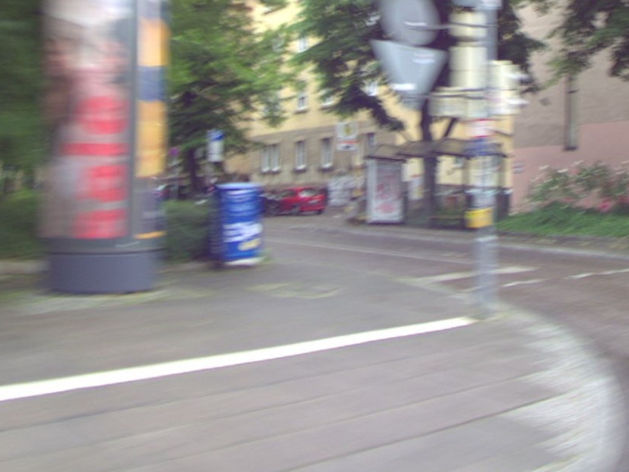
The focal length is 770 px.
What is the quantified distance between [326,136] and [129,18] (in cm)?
3480

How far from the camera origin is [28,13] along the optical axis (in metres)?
12.4

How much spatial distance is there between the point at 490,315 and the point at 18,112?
7.77m

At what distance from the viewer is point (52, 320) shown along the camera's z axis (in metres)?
8.28

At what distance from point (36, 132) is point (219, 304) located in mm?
3838

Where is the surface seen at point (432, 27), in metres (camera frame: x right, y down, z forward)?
(1.37, -2.31, 8.64)

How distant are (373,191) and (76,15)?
16.7 m

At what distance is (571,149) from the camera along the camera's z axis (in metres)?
30.2

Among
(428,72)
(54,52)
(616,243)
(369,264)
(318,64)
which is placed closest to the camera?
(428,72)

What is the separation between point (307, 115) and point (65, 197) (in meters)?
36.5

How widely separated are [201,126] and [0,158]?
26278mm

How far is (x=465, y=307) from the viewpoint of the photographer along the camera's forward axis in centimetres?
926

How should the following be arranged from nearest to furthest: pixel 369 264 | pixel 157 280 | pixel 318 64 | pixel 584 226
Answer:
pixel 157 280, pixel 369 264, pixel 584 226, pixel 318 64

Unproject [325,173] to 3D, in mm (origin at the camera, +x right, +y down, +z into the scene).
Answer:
(707, -3496, 44000)

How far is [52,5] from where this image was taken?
9770 mm

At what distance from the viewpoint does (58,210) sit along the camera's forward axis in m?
9.69

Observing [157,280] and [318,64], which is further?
[318,64]

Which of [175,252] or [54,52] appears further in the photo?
[175,252]

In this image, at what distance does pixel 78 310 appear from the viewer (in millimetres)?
8889

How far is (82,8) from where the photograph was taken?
9.54 meters

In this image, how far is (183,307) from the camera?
9096mm

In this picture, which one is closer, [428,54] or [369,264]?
[428,54]

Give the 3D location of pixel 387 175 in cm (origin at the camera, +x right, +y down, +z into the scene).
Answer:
(250, -199, 2581)
